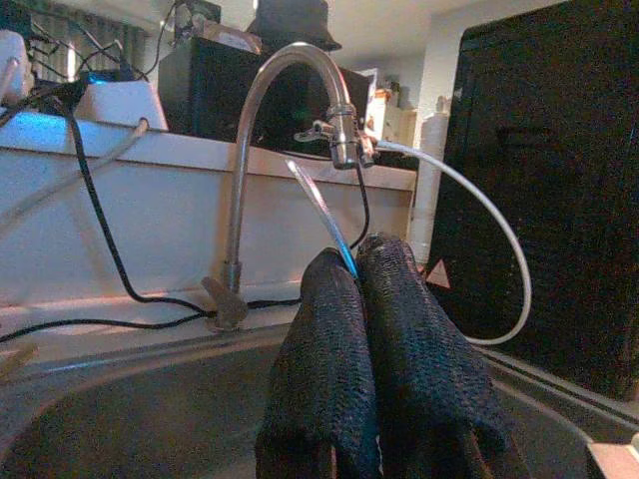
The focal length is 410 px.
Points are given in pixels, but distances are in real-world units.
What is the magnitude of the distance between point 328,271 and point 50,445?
1.178 ft

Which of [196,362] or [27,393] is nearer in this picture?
[27,393]

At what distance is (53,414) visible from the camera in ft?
1.08

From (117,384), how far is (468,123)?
51.4 centimetres

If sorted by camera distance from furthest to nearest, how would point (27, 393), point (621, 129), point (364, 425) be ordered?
point (621, 129)
point (27, 393)
point (364, 425)

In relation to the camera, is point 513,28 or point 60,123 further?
point 513,28

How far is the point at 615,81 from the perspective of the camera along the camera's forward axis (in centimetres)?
41.2

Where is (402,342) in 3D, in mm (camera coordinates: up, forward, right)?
(-16, 64, 13)

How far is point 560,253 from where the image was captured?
0.47 metres

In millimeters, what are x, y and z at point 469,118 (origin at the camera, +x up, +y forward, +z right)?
(167, 535, 196)

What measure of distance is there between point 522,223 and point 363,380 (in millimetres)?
504

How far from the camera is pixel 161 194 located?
46.2 cm

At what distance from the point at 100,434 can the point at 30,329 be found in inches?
5.24

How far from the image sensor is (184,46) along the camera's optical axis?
53.5 centimetres

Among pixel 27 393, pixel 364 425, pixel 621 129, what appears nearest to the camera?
pixel 364 425

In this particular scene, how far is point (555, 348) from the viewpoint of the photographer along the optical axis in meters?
0.49

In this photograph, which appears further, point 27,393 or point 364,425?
point 27,393

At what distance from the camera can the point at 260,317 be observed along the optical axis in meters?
0.55

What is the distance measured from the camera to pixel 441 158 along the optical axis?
57.1cm

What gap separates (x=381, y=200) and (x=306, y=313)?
66.6cm

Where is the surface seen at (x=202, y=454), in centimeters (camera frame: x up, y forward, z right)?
(-23.6, 45.0, -13.5)

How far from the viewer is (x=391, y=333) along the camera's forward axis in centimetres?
6.6

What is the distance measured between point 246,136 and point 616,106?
0.39m
